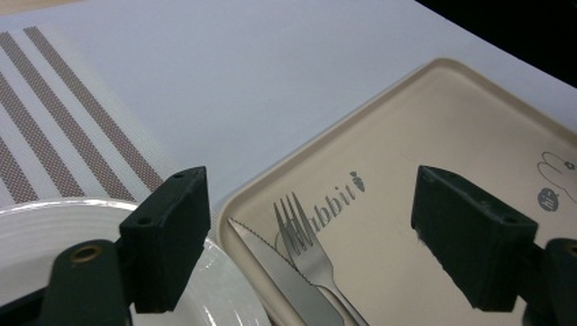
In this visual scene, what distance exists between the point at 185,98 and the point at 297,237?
162mm

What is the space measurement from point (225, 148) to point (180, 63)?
0.12 metres

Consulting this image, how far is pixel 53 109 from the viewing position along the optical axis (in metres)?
0.23

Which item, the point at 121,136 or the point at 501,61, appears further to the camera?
the point at 501,61

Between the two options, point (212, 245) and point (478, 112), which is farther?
point (478, 112)

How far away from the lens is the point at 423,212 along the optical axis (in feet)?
0.27

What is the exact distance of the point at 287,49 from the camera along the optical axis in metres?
0.35

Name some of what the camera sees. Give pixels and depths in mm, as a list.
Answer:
- fork (304,243): 208 mm
- knife (282,272): 190 mm

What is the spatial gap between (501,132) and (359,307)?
269 mm

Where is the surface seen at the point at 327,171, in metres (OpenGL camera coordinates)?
(0.032, -0.007, -0.248)

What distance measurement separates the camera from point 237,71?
0.31m

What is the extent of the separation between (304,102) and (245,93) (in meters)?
0.06

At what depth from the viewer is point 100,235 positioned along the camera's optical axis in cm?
15.9

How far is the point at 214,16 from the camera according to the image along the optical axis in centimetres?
35.8

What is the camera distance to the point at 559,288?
0.182 ft

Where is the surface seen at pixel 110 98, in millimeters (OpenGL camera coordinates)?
(-153, 56, -253)

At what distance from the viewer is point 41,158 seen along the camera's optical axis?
0.21 metres

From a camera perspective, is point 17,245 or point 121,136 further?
point 121,136
